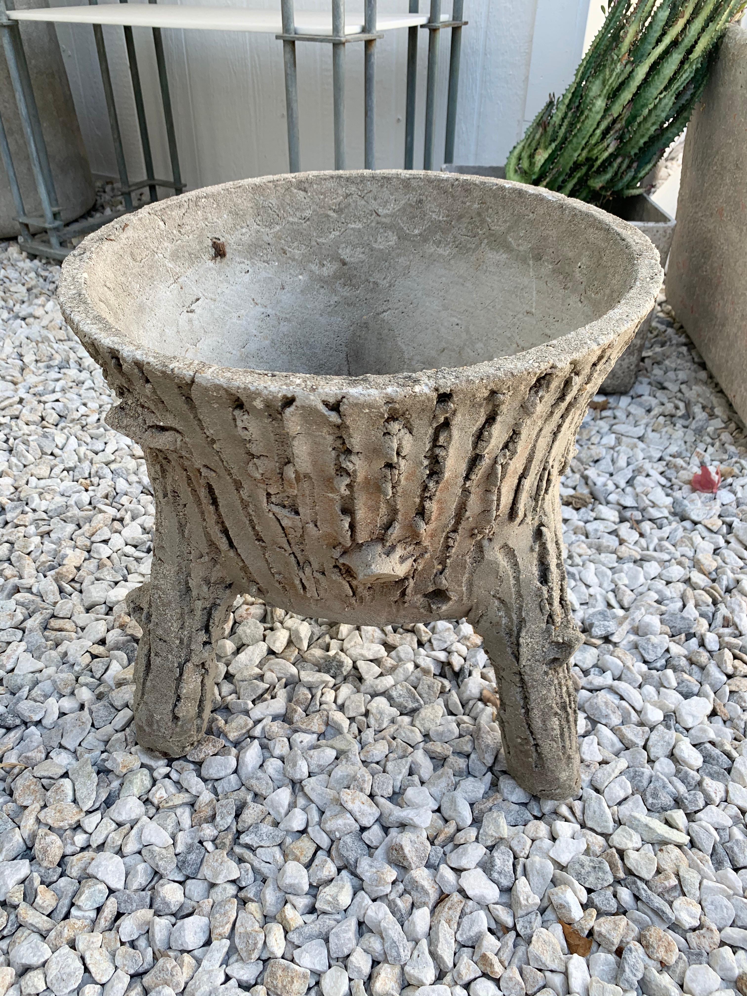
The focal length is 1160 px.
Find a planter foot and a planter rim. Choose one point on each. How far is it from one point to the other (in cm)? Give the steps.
Planter foot: pixel (177, 627), depth ≈ 97.3 cm
Planter rim: pixel (362, 383), depth ≈ 74.3 cm
Offset in the image plane ≈ 24.0 cm
Depth offset = 97.3 − 74.3 = 23.0 cm
Straight-line distance = √(offset in the image plane² + depth offset²) = √(24.0² + 23.0²) = 33.2 cm
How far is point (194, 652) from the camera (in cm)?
98.5
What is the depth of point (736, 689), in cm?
112.4
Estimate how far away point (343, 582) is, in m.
0.870
